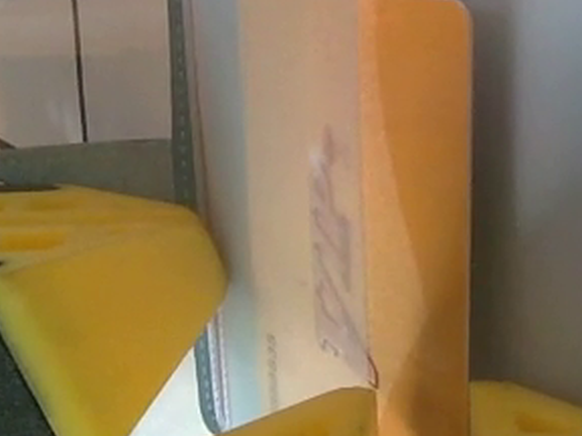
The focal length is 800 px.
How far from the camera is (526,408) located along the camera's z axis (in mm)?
82

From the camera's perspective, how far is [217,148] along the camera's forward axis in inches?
5.45

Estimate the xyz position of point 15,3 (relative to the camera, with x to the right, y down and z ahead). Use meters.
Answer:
(-0.083, -0.066, 0.250)

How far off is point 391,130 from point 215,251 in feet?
0.21

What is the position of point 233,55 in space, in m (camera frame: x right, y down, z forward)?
(-0.009, -0.025, 0.124)

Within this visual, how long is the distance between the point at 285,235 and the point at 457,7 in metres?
0.05

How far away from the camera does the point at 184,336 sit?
13.7cm

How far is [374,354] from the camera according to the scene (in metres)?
0.10

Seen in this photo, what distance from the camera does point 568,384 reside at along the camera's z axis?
87mm

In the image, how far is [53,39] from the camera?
227 mm

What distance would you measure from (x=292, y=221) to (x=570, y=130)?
1.84 inches

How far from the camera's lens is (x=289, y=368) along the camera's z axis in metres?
0.13

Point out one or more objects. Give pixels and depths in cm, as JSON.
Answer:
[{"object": "yellow card", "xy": [417, 184], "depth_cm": 8.7}]

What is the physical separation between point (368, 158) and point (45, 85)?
171 millimetres

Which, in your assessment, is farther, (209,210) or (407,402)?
(209,210)

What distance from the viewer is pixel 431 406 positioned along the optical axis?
0.306 ft

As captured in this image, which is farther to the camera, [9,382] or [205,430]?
[205,430]

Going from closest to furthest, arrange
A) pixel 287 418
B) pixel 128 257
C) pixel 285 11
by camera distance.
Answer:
pixel 287 418 < pixel 285 11 < pixel 128 257
